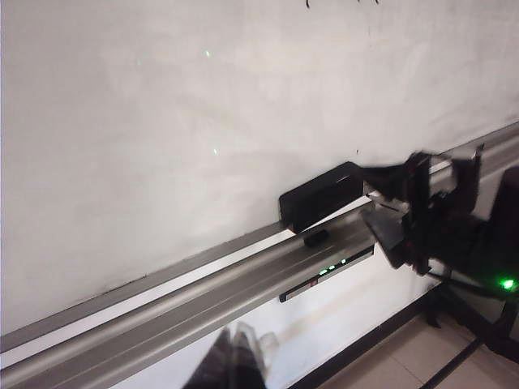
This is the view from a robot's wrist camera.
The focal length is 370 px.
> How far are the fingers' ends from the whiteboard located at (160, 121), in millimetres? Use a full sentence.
The whiteboard is located 284 millimetres from the end effector's fingertips.
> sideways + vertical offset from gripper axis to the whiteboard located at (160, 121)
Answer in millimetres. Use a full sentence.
The alignment correction needed for the whiteboard located at (160, 121) in the tool frame is 91 millimetres left and 26 millimetres down.
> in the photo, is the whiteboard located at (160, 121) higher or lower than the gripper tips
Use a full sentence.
The whiteboard located at (160, 121) is higher in the photo.
